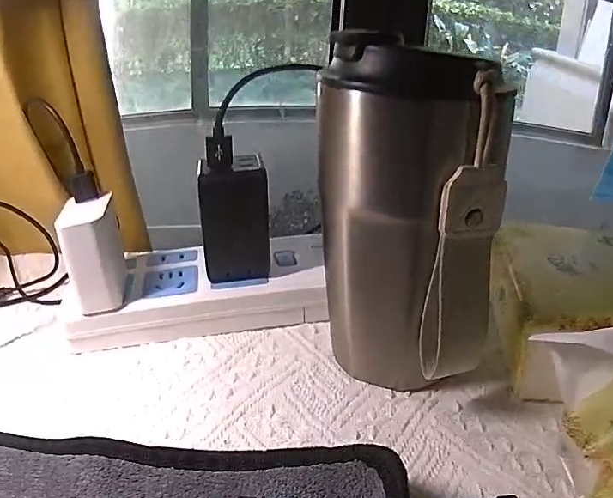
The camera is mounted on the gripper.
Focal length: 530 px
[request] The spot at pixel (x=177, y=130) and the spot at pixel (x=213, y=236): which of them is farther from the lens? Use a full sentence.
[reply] Measured from the camera, the farther of the spot at pixel (x=177, y=130) and the spot at pixel (x=213, y=236) is the spot at pixel (x=177, y=130).
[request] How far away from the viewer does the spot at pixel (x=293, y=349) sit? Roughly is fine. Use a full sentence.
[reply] The range from the camera to the spot at pixel (x=293, y=349) is 29 cm.
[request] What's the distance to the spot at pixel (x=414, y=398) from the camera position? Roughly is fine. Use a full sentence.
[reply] Seen from the camera, the spot at pixel (x=414, y=398) lies at a depth of 26 cm.
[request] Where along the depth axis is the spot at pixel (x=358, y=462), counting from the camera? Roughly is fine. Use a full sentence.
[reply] The spot at pixel (x=358, y=462) lies at roughly 20 cm from the camera.
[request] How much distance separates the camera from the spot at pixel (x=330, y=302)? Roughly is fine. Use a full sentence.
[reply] Seen from the camera, the spot at pixel (x=330, y=302) lies at a depth of 27 cm.
